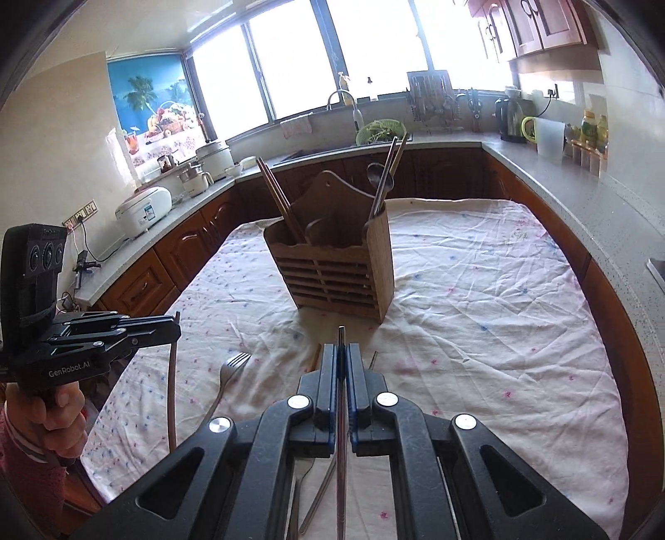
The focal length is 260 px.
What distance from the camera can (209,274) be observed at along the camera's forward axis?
1.869 ft

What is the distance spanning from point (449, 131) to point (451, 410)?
1.53 meters

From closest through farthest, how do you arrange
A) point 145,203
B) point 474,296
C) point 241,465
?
point 241,465 → point 474,296 → point 145,203

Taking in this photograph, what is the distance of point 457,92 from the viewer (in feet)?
3.52

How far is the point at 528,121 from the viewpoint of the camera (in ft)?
1.99

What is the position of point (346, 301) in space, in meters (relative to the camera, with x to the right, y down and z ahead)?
(0.011, 0.022, 0.341)

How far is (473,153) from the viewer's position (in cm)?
98.0

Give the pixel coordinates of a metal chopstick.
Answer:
[341,436]

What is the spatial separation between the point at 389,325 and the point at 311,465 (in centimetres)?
19.9

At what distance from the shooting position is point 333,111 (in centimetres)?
148.4

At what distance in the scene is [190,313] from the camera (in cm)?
45.8

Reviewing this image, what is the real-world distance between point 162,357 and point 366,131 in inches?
59.82

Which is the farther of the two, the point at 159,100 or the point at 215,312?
the point at 159,100

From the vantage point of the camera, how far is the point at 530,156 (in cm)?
66.0

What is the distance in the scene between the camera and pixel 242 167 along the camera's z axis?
161.8 cm

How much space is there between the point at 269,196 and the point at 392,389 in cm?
144.6

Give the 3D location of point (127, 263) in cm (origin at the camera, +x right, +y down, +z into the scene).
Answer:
(-88.7, -8.9, 80.8)

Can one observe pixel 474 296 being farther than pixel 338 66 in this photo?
No
